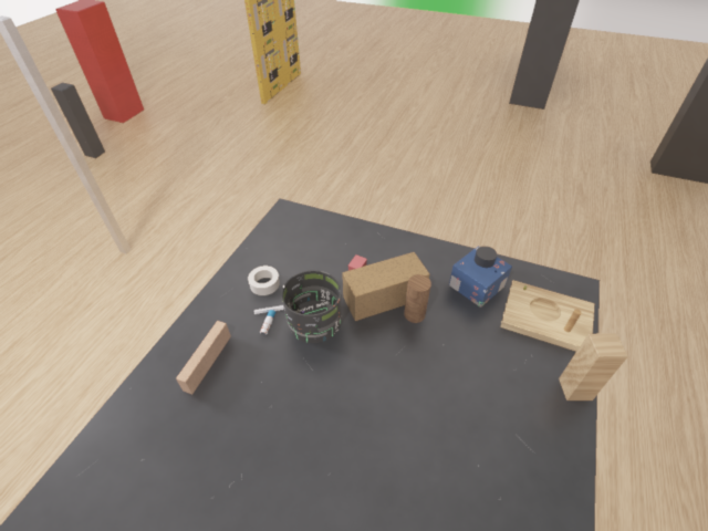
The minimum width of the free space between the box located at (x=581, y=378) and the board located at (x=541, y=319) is 44mm.
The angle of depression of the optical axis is 46 degrees.
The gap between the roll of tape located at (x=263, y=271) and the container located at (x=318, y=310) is 51mm.
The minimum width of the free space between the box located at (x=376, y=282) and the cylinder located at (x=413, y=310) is 6mm.
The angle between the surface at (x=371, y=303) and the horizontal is 90 degrees.
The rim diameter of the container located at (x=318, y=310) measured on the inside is 84mm.
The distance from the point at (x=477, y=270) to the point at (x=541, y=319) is 124mm.
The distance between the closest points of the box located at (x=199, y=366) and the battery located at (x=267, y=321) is 45mm.
